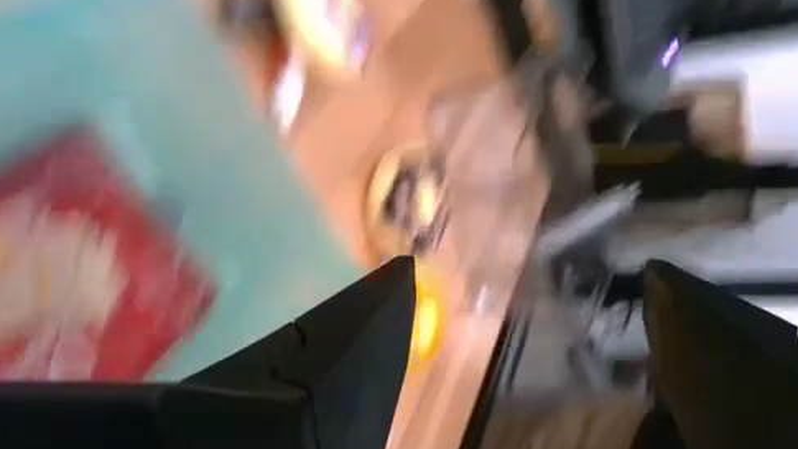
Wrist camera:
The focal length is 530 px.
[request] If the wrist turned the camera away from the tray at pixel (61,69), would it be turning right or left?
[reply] Right
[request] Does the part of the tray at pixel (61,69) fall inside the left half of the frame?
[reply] Yes
